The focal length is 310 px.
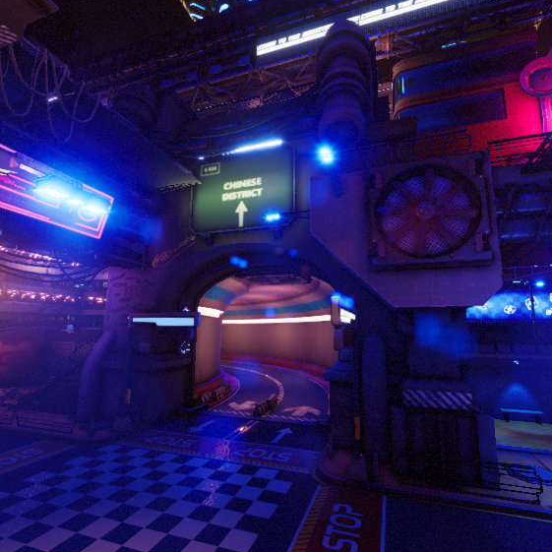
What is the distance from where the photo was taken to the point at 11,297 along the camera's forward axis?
3541 centimetres

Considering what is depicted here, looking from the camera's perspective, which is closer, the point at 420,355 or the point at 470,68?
the point at 420,355

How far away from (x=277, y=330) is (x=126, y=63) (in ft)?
162

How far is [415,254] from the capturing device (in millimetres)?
12263

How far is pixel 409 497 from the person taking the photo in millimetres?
12081

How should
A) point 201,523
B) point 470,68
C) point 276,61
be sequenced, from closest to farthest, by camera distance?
point 201,523 < point 470,68 < point 276,61

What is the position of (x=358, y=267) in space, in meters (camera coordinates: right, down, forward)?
(3.56, -0.37, 13.40)

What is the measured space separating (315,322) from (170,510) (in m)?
37.1

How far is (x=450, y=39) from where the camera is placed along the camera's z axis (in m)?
34.1

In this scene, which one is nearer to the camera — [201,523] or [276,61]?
[201,523]

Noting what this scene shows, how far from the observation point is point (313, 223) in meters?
14.4

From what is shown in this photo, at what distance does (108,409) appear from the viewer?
22.3 m

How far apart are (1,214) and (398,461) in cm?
2085

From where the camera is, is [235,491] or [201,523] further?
[235,491]

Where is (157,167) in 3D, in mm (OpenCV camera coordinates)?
(-6989, -6427, 18971)

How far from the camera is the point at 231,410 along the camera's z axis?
82.9 ft

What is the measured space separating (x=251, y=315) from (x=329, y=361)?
24.8 meters

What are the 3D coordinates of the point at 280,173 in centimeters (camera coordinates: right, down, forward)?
(36, -662, 2046)

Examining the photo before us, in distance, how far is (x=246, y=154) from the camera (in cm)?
2161

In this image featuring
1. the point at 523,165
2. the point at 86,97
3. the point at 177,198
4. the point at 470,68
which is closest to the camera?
the point at 523,165

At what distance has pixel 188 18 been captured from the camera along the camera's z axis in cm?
7835

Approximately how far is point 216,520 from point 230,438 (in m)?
8.24

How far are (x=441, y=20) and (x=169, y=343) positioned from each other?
1692 inches
